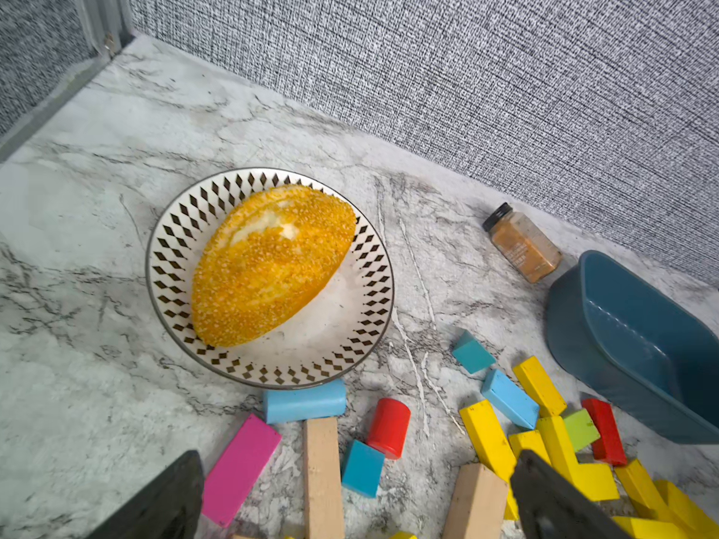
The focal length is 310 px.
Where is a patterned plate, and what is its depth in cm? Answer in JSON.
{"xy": [322, 342], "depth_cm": 27.5}
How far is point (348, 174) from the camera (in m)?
0.403
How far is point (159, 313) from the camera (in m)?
0.210
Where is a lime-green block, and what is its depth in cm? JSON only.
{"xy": [579, 424], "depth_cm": 32.8}
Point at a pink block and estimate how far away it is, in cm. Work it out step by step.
Pixel: (241, 463)
Edge pixels: (219, 459), (255, 481)
Apparent span = √((255 − 219)² + (481 − 459)²) = 42 px
Actual span ≈ 2.8 cm
Depth = focal length × actual span ÷ apparent span = 310 × 2.8 ÷ 42 = 20.7 cm
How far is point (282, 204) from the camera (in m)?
0.245
